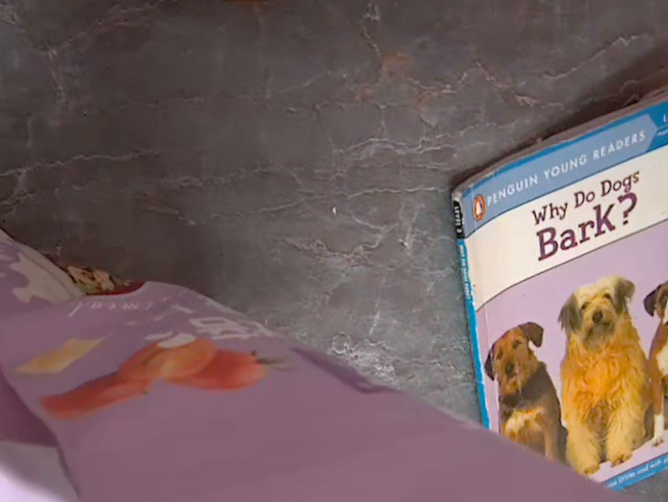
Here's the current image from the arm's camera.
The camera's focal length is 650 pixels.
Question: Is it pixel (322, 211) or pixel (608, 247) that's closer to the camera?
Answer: pixel (322, 211)

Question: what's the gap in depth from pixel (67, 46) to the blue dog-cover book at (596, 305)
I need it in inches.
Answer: 6.7

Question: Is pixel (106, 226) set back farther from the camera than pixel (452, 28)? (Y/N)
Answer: N

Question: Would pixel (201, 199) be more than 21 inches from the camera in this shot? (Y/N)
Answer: N

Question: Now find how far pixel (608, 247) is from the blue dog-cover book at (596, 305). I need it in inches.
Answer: 1.2

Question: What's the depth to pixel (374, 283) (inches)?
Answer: 13.8

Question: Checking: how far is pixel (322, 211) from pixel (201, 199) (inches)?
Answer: 2.5

